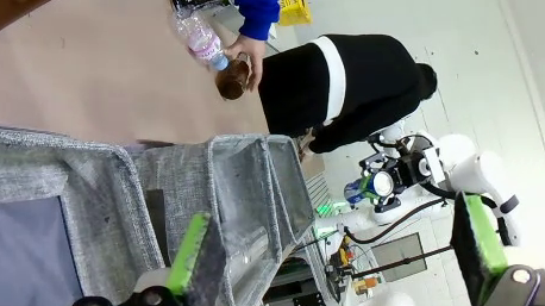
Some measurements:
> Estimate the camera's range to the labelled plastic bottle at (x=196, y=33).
In camera coordinates, the labelled plastic bottle at (x=196, y=33) has a depth of 76.6 centimeters.
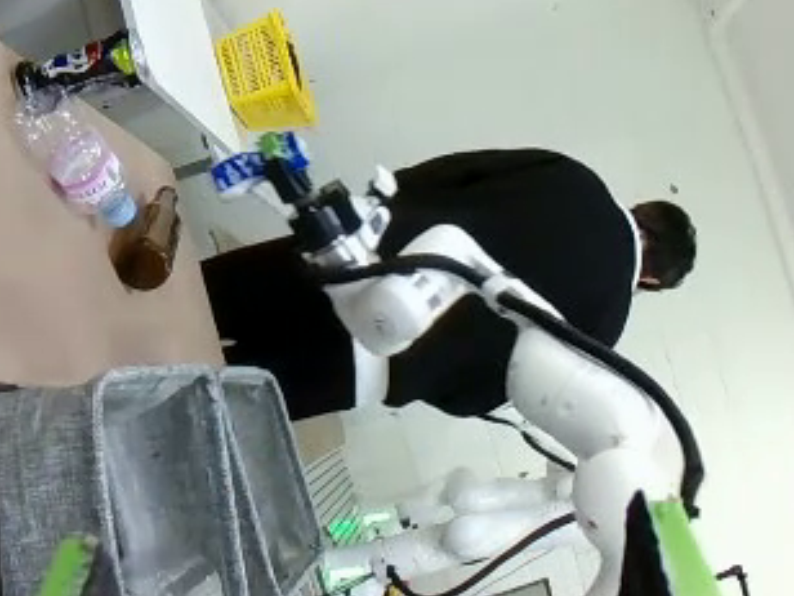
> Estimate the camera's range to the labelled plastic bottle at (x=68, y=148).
In camera coordinates, the labelled plastic bottle at (x=68, y=148) has a depth of 76.6 centimeters.
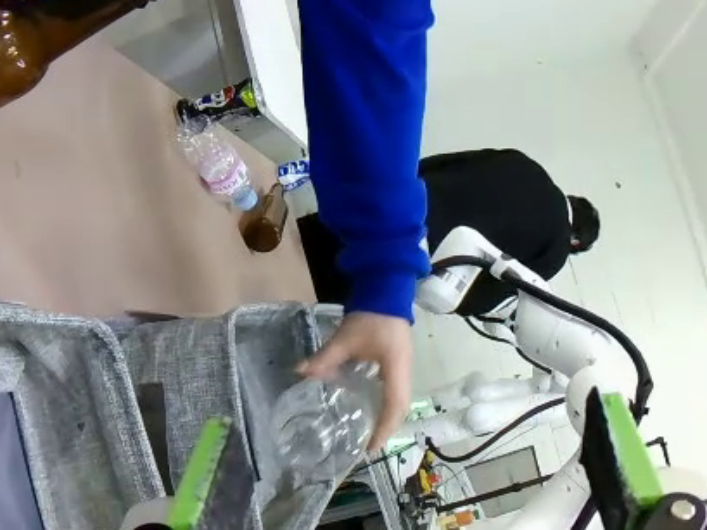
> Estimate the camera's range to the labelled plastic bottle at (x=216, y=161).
In camera coordinates, the labelled plastic bottle at (x=216, y=161) has a depth of 77.1 centimeters.
